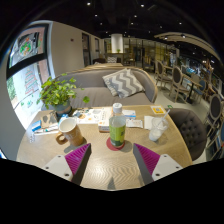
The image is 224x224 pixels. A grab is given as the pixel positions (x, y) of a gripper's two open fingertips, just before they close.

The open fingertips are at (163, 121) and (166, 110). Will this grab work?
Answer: Yes

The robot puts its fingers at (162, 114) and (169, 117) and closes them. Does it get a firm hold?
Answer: Yes

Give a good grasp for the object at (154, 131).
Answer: [[162, 114], [169, 117]]

